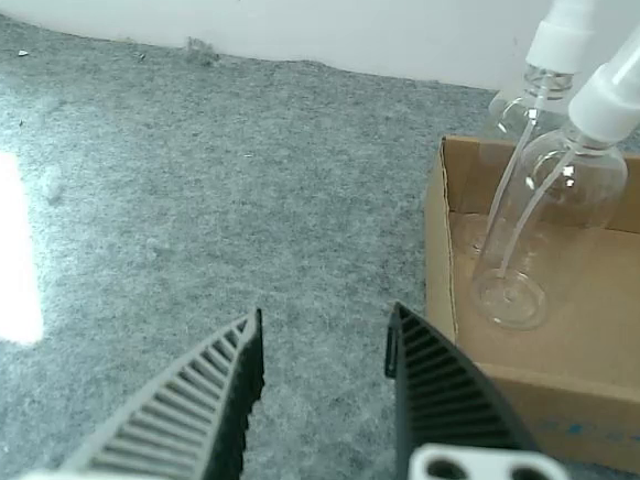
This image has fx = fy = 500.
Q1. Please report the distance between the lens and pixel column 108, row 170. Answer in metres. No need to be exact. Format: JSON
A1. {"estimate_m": 0.33}

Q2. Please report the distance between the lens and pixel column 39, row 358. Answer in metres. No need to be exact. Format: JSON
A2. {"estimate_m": 0.23}

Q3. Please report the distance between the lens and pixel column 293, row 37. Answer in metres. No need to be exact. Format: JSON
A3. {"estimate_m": 0.44}

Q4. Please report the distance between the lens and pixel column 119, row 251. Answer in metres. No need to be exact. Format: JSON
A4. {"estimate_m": 0.28}

